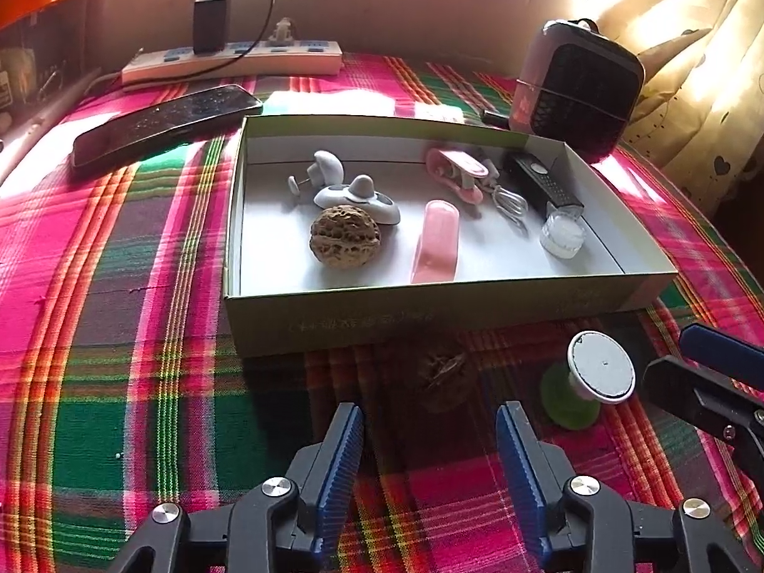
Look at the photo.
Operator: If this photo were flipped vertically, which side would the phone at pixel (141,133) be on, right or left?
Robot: Left.
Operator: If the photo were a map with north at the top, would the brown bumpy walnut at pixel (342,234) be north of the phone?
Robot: No.
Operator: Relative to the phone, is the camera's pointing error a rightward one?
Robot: Yes.
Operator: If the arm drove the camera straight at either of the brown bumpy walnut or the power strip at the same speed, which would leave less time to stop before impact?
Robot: The brown bumpy walnut.
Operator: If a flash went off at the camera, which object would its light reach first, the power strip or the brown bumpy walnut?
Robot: The brown bumpy walnut.
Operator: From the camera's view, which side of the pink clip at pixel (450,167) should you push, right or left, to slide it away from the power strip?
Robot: Left.
